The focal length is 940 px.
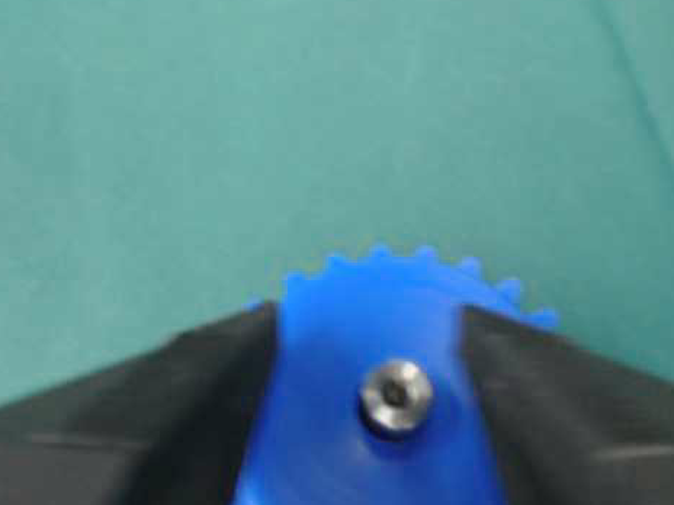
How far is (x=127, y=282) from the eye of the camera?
0.231 meters

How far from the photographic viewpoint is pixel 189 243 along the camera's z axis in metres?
0.235

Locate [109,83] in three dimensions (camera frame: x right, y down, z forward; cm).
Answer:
(-6.1, -4.6, 26.0)

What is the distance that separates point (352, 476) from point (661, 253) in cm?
10.4

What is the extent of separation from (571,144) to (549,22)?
3.9cm

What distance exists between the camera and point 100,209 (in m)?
0.242

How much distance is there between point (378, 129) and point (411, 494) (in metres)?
0.114

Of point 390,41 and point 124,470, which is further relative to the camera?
point 390,41

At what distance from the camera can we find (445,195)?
234 mm

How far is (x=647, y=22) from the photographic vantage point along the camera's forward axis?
0.829 feet

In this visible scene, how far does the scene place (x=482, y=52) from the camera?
253 millimetres

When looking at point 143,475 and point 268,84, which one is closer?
point 143,475

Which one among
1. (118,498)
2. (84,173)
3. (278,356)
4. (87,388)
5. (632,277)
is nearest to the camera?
(118,498)

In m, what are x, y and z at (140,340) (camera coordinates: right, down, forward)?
(-0.046, 0.021, 0.224)

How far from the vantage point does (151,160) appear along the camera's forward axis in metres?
0.247

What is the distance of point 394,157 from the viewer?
24.1 cm

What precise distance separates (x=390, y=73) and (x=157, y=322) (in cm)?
9.0

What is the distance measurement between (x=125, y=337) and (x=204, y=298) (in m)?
0.020

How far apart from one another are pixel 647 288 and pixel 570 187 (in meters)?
0.032

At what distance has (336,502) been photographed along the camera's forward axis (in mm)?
158

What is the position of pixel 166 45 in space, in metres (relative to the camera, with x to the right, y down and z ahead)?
(-0.047, -0.057, 0.264)

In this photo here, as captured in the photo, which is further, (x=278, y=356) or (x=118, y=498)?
(x=278, y=356)

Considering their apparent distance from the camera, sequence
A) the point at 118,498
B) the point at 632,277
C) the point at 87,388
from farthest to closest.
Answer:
the point at 632,277 > the point at 87,388 > the point at 118,498
